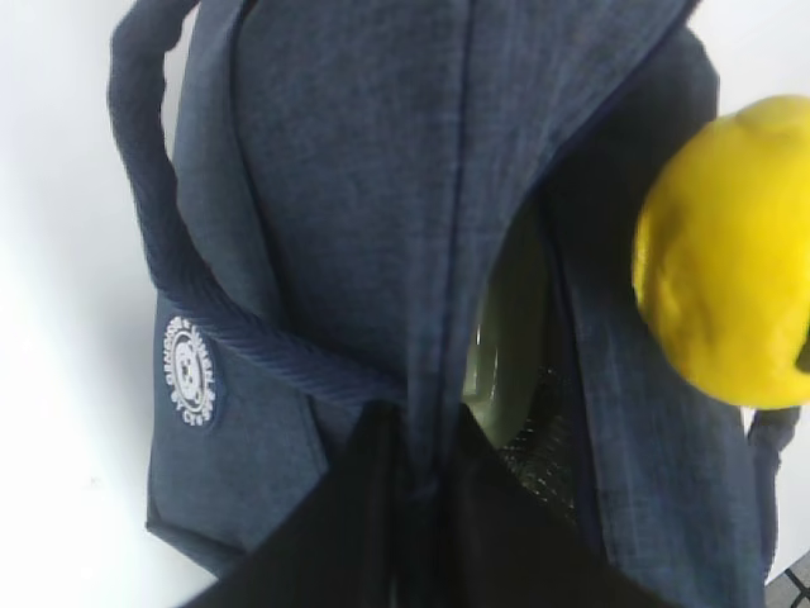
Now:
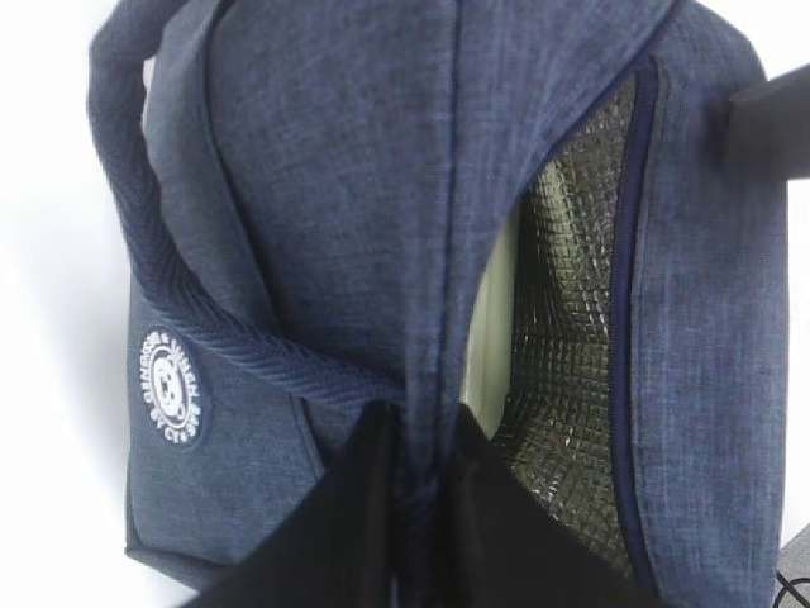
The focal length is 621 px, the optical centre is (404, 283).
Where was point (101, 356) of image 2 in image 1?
[125, 348]
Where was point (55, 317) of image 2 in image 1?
[80, 308]
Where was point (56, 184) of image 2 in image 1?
[84, 176]
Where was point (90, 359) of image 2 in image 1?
[114, 350]
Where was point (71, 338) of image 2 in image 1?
[96, 330]
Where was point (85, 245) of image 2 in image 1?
[112, 237]
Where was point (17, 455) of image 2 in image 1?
[40, 443]
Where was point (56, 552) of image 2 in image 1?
[76, 540]
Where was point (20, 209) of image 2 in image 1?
[49, 201]
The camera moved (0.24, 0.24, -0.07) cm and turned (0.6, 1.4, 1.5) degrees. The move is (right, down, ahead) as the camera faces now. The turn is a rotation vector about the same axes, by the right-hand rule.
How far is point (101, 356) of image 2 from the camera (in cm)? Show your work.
Same point in image 1: (125, 348)
Lens distortion: small
Corrected for the turn = (125, 348) rotated by (-0.6, -1.4, -1.5) degrees = (108, 363)
Parallax in x = 108 - 101 = 7 px, too small to triangulate
Estimated depth ≈ 21.6 cm
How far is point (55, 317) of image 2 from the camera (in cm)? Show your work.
Same point in image 1: (80, 308)
Lens distortion: small
Corrected for the turn = (80, 308) rotated by (-0.6, -1.4, -1.5) degrees = (61, 324)
Parallax in y = 324 - 317 = 7 px, too small to triangulate
Estimated depth ≈ 21.2 cm
